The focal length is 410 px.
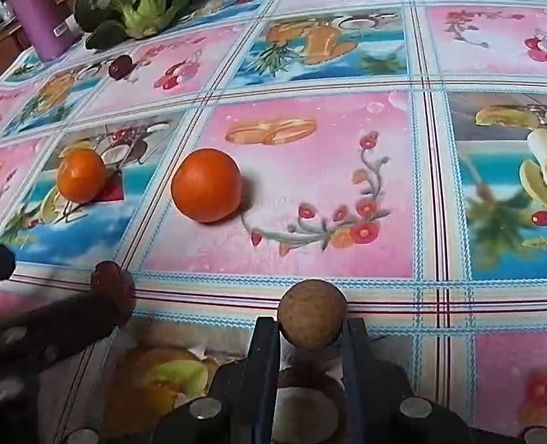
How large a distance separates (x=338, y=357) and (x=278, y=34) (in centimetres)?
27.8

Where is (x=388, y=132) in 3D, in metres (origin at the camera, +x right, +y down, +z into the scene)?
(0.059, -0.047, 0.205)

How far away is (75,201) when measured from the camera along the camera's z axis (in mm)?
226

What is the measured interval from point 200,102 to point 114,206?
0.096 metres

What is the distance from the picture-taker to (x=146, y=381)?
0.148m

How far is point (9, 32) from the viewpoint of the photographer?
118.7 centimetres

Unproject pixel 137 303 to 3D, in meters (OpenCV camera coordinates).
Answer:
(-0.061, 0.036, 0.175)

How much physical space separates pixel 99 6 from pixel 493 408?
1.545 feet

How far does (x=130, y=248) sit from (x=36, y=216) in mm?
102

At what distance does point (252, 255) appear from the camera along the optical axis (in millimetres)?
176

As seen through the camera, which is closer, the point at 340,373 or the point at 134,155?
the point at 340,373

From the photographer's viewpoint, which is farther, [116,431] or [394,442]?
[116,431]

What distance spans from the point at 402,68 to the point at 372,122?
2.41 inches

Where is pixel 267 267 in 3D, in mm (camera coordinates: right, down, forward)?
(-3, 19, 170)

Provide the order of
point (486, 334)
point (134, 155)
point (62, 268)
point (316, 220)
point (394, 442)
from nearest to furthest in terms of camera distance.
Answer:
point (394, 442), point (486, 334), point (316, 220), point (62, 268), point (134, 155)

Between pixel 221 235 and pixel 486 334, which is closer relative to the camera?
pixel 486 334

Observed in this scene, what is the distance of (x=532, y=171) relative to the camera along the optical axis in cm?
16.4

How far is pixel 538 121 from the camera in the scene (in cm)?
18.3

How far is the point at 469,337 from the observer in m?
0.126

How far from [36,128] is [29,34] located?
267mm

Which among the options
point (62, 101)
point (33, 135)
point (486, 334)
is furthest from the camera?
point (62, 101)

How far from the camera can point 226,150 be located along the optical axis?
229 mm

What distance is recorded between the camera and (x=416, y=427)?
0.069 m
